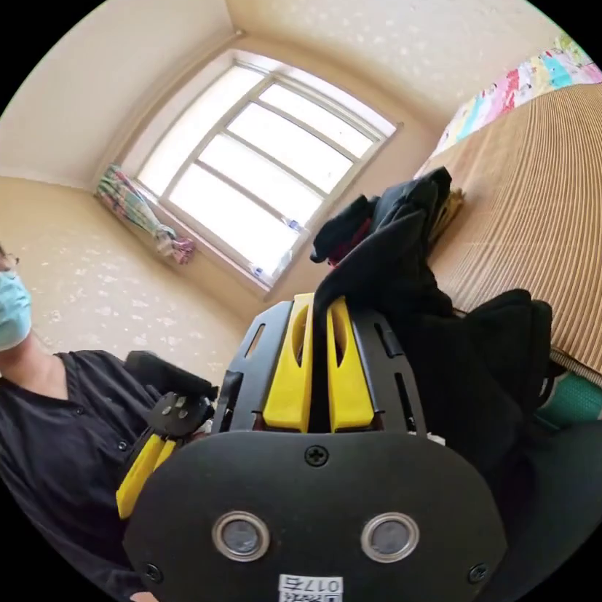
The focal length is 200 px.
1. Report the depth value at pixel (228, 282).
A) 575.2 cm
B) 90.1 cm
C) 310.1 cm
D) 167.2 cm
D)
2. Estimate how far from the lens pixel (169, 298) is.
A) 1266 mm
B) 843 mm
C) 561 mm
A)
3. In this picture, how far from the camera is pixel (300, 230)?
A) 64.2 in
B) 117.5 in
A)
